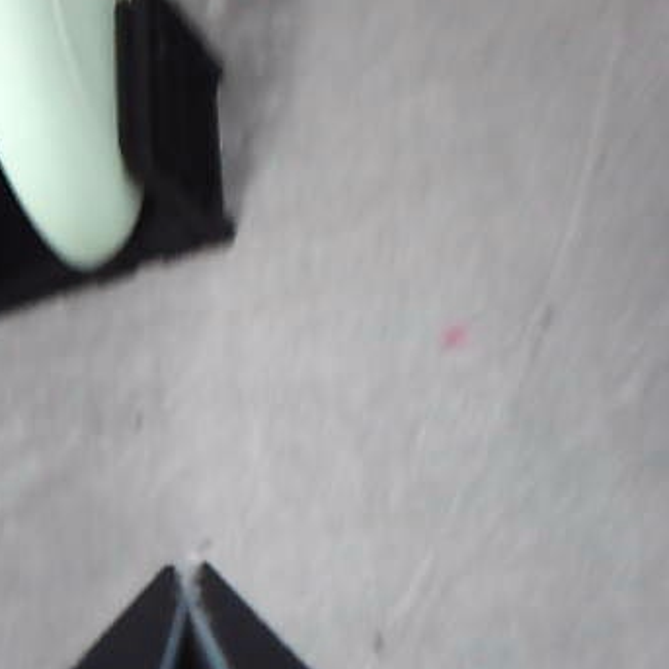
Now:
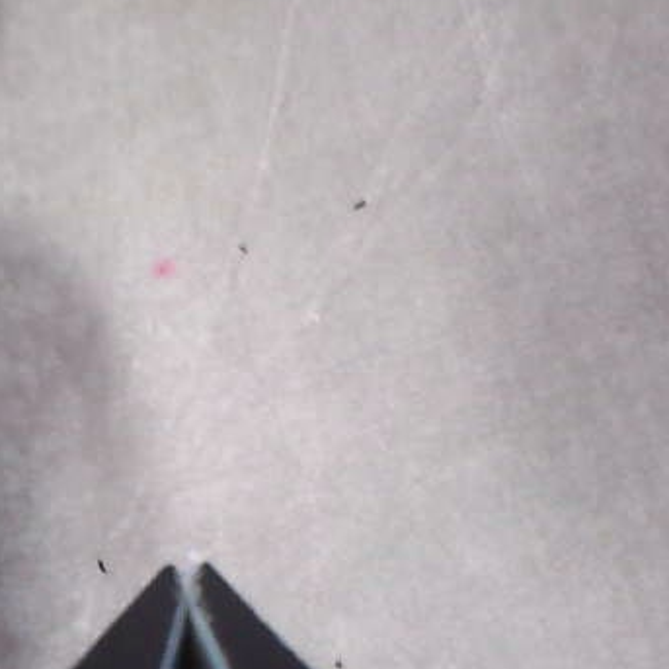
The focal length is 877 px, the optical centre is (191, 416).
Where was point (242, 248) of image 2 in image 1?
[546, 319]
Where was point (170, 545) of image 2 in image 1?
[456, 633]
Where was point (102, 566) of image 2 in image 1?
[380, 643]
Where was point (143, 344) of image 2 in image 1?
[430, 416]
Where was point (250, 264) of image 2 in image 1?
[554, 337]
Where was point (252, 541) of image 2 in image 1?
[551, 640]
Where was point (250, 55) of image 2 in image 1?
[560, 111]
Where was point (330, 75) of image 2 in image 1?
[655, 130]
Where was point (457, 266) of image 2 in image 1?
out of view
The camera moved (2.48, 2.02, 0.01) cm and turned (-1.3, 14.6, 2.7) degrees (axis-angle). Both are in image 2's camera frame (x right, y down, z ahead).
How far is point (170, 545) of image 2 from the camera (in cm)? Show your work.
Same point in image 1: (456, 633)
Lens distortion: small
With the camera's turn undone = (456, 633) rotated by (1.3, -14.6, -2.7) degrees = (233, 596)
Parallax in x = 233 - 170 = 63 px
Pixels from centre = 233 - 191 = 42 px
Depth = (focal length * move right - pixels from centre * move ahead) / parallax = (877 * 2.48 - 42 * 0.01) / 63 = (2174.96 - 0.42) / 63 = 2174.54 / 63 = 34.5 cm
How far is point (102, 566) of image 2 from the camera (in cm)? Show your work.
Same point in image 1: (380, 643)
Lens distortion: small
With the camera's turn undone = (380, 643) rotated by (1.3, -14.6, -2.7) degrees = (163, 613)
Parallax in x = 163 - 102 = 61 px
Pixels from centre = 163 - 191 = -28 px
Depth = (focal length * move right - pixels from centre * move ahead) / parallax = (877 * 2.48 - (-28) * 0.01) / 61 = (2174.96 - (-0.28)) / 61 = 2175.24 / 61 = 35.7 cm
